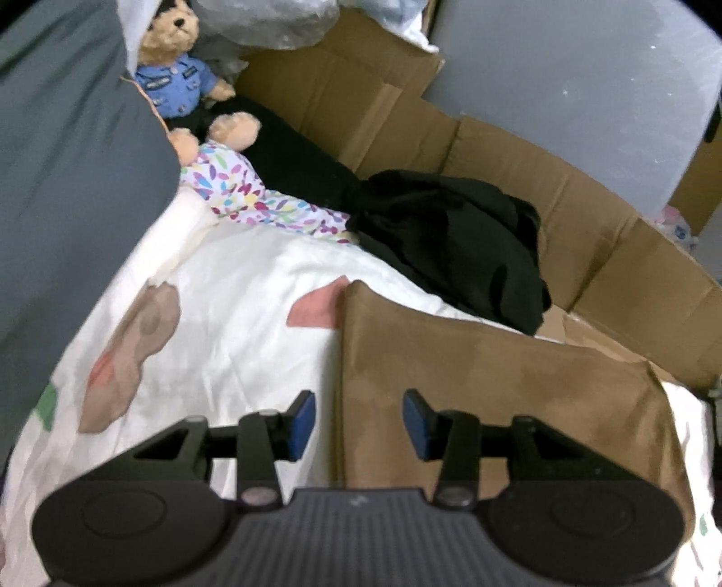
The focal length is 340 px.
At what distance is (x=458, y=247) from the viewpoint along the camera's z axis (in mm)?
368

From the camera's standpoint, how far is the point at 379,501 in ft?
0.19

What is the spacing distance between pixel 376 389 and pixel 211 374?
142 mm

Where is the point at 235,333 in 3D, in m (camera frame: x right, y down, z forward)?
(-0.106, 0.013, 0.276)

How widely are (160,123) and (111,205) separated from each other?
105mm

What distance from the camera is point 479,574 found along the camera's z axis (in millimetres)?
38

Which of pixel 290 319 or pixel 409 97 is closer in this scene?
pixel 290 319

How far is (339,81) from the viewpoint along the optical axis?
0.37 meters

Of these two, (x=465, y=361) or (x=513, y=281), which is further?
(x=513, y=281)

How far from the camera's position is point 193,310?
0.899 feet

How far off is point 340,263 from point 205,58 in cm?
38.1

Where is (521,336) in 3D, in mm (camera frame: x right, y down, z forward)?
(200, 23, 373)

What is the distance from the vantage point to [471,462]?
7.3 centimetres

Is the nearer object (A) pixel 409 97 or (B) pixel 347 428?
(B) pixel 347 428

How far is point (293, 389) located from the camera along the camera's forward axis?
0.895 ft

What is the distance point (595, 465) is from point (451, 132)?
46.0 cm

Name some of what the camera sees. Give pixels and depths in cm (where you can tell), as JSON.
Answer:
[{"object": "colourful spotted cloth", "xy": [239, 194], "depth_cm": 40.0}, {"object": "brown garment", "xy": [497, 384], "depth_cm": 33.6}, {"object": "grey-green cushion", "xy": [68, 181]}, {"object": "white patterned sheet", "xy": [235, 316], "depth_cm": 28.1}, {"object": "teddy bear", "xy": [181, 77], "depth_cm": 30.0}, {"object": "crumpled black garment", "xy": [451, 244], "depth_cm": 36.8}]

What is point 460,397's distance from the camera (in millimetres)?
319
